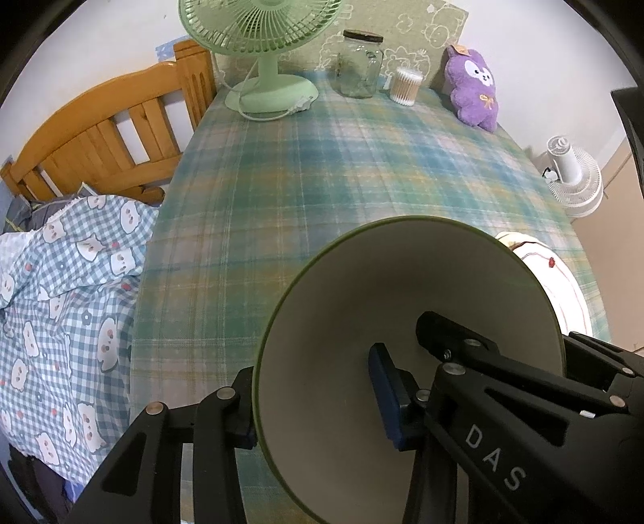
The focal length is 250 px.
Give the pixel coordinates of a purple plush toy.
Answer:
(475, 88)

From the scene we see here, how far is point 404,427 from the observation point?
2.56 inches

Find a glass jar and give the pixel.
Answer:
(358,65)

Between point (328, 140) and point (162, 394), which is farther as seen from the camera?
point (328, 140)

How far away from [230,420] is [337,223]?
0.199 m

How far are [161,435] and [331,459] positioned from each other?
0.221 ft

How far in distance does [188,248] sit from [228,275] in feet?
0.175

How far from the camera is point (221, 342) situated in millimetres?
177

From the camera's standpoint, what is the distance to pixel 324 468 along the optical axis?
0.254ft

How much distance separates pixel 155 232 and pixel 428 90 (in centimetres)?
64.9

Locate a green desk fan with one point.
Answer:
[269,53]

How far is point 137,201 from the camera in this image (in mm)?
497

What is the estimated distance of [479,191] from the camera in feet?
0.937

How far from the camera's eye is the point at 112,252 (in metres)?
0.437

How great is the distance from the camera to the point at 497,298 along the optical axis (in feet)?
0.316

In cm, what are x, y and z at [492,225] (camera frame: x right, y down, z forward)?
(21.5, -7.1, 25.8)

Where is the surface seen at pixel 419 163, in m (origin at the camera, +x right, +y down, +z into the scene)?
(0.129, -0.159, 0.292)

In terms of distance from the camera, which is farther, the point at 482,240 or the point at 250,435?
the point at 482,240

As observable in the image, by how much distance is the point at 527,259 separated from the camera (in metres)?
0.183

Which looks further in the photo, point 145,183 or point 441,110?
point 145,183

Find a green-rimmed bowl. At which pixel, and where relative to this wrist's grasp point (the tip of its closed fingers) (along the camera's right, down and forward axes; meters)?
(362, 322), offset (0.018, -0.015, -0.013)

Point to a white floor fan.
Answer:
(571, 173)
